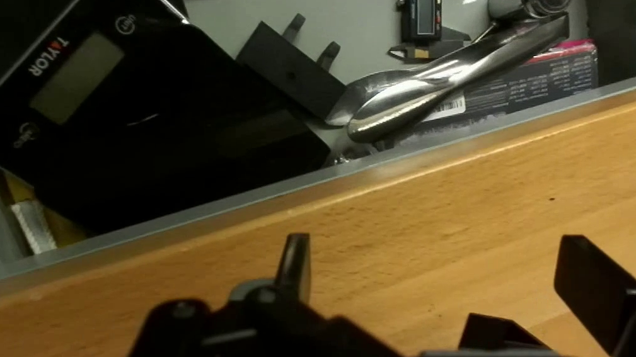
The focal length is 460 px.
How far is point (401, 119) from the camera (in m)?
0.34
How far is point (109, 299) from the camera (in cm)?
20.9
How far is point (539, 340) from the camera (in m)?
0.29
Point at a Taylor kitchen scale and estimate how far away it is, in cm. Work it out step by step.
Position in the image: (127, 119)
Endpoints: (77, 222), (221, 49)
Span in pixels = √((221 - 77)² + (222 - 49)²) = 225 px
True span ≈ 14.9 cm
Distance from the camera = focal length · true span / span in pixels = 460 · 14.9 / 225 = 30.5 cm
